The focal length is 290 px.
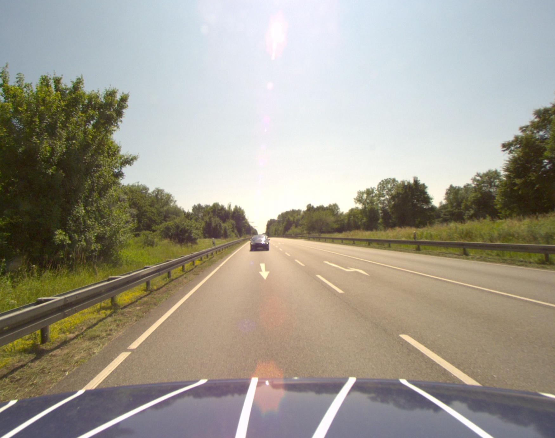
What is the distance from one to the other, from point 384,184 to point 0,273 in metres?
61.9

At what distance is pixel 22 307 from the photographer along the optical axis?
18.9 feet

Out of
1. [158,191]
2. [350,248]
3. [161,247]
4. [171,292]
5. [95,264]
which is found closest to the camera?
[171,292]

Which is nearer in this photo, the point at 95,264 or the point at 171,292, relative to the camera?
the point at 171,292

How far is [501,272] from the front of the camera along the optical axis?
35.2ft

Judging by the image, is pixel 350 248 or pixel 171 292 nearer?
pixel 171 292

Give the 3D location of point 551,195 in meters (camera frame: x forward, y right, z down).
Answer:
(25.32, 21.86, -1.77)

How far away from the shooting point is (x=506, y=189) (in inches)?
1087

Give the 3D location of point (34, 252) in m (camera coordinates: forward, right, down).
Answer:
(7.88, -7.17, 0.99)

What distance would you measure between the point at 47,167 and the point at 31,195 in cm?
97

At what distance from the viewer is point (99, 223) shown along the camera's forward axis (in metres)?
10.7

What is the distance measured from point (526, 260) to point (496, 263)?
2151 millimetres

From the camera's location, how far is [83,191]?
952 cm

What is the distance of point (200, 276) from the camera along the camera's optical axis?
11.2 metres

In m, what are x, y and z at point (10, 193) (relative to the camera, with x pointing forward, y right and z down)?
(8.85, -8.80, -0.85)

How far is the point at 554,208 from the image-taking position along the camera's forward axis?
2553 centimetres

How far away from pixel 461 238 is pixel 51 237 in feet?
73.9

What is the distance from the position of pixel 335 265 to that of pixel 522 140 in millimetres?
23751

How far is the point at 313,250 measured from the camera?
24.1m

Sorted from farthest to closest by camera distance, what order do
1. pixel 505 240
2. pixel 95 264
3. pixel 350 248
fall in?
pixel 350 248 → pixel 505 240 → pixel 95 264

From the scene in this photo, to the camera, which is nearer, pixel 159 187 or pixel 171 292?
pixel 171 292

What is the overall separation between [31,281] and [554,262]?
18736 millimetres

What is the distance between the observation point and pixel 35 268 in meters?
7.96
